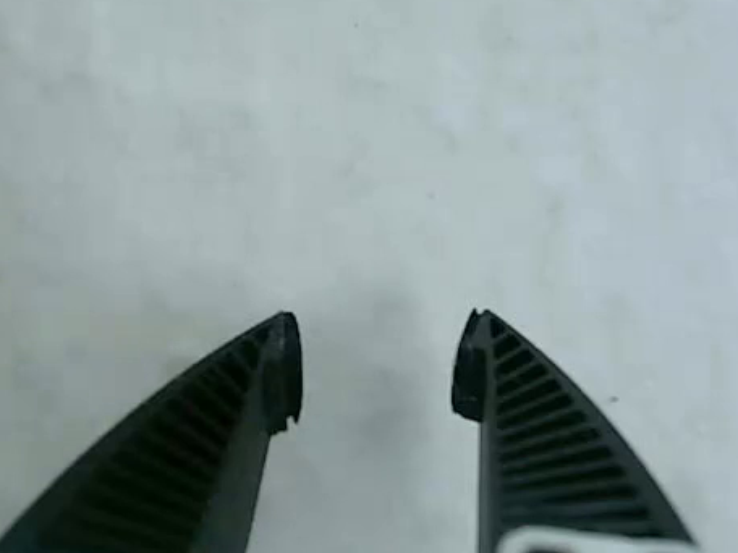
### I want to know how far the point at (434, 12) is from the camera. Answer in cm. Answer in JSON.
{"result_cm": 22.2}

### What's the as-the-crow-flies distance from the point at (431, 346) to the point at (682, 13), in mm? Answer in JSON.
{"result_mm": 135}

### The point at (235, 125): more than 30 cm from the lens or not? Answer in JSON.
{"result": false}

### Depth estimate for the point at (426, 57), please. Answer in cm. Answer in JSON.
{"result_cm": 22.1}

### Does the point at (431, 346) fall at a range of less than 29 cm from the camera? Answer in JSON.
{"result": true}

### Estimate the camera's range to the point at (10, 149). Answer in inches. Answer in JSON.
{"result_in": 8.0}

